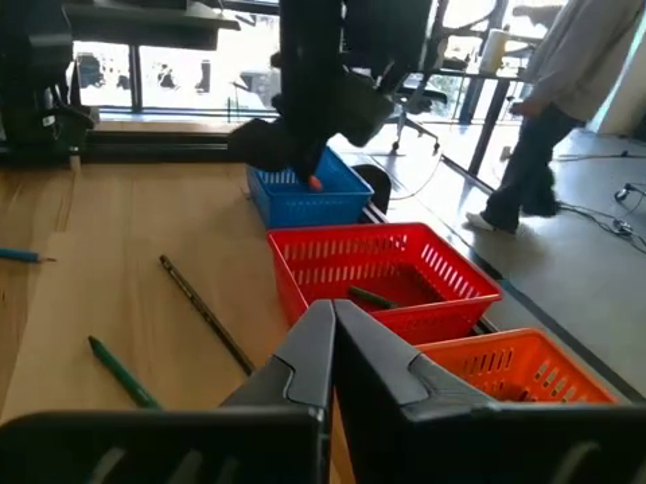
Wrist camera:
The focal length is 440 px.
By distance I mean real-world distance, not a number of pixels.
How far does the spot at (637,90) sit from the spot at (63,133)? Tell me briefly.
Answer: About 530.3 cm, straight-line.
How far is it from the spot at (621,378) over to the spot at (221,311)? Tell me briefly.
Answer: approx 171.0 cm
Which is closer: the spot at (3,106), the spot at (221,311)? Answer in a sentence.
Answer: The spot at (221,311) is nearer the lens.
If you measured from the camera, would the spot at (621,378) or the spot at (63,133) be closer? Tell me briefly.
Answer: Looks like the spot at (63,133).
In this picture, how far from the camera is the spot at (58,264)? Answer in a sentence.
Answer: It's 36.0 cm away.
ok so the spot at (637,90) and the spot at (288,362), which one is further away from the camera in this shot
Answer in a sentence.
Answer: The more distant is the spot at (637,90).
